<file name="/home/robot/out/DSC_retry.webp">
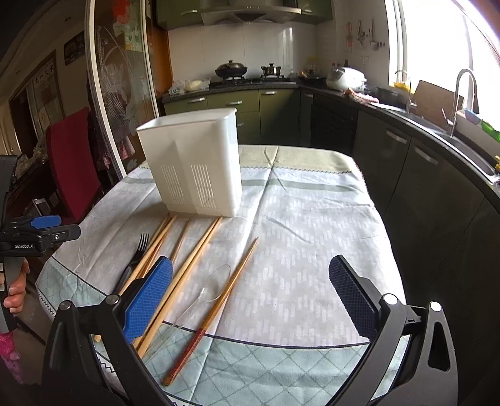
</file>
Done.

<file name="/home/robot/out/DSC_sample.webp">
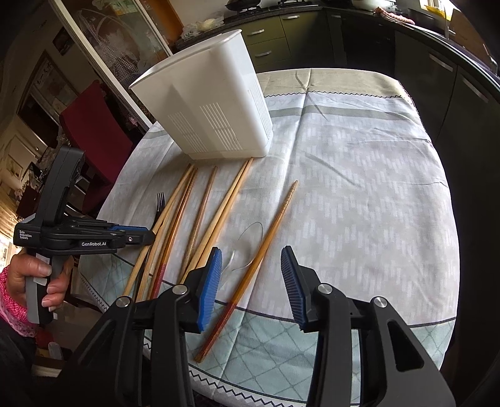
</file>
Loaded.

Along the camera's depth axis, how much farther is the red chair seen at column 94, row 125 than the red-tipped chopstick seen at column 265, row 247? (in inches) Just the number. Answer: 22.2
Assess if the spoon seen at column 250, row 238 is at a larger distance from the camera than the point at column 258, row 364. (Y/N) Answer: Y
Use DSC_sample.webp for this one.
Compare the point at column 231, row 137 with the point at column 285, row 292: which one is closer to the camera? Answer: point at column 285, row 292
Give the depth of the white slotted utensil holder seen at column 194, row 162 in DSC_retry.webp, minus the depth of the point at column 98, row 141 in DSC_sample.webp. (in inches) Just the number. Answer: -21.7
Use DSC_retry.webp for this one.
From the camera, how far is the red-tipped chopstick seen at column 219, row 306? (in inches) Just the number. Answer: 7.6
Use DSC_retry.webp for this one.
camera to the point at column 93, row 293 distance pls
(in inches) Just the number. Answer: 7.8
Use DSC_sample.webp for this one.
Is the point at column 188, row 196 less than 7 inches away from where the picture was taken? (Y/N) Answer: N
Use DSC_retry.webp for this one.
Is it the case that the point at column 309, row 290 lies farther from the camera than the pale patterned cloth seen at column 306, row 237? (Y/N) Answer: N
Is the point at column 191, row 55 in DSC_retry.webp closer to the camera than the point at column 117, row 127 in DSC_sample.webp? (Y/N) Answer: N
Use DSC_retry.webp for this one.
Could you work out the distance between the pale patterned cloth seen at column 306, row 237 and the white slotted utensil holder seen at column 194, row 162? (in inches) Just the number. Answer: 7.4
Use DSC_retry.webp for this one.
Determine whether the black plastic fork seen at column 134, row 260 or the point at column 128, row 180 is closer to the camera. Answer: black plastic fork seen at column 134, row 260
